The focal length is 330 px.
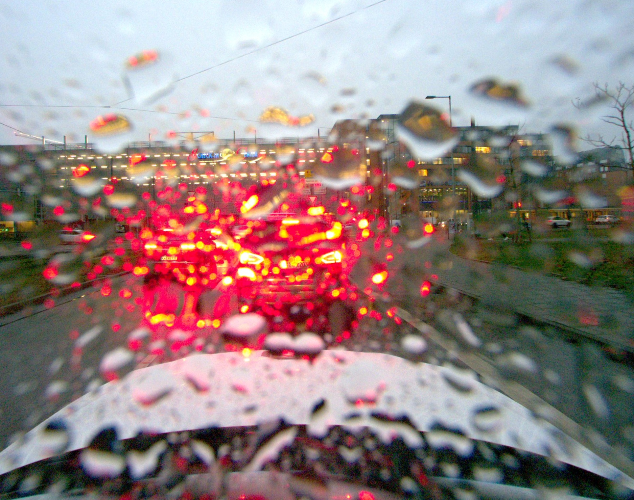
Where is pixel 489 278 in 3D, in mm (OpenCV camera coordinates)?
(4123, 658, 8574)

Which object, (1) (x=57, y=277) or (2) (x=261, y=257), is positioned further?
(1) (x=57, y=277)

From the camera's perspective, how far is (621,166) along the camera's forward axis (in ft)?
32.0

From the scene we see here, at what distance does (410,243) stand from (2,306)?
1904 centimetres

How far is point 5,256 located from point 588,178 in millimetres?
48687

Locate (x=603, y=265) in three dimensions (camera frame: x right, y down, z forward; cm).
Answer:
(741, 37, 950)

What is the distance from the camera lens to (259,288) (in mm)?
5195

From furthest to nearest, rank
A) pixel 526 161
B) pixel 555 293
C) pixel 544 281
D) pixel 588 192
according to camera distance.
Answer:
pixel 588 192 → pixel 526 161 → pixel 544 281 → pixel 555 293

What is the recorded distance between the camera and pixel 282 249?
526 centimetres

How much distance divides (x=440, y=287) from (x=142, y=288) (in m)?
8.40

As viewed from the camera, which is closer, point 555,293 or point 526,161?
point 555,293

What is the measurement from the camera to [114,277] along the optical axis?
949 cm

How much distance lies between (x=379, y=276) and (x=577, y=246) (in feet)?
36.0

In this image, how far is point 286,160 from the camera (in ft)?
88.1

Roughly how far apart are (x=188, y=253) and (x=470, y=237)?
18.9 metres

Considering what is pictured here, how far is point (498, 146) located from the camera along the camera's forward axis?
54.8ft

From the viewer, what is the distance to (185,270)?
10.0 metres

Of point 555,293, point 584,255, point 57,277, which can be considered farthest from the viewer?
point 584,255

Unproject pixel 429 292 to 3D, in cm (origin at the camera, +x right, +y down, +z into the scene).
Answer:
(253, 94, 795)

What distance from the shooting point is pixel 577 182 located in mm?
35307

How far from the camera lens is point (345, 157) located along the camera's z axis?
88.8ft

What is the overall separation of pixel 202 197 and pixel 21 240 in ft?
155
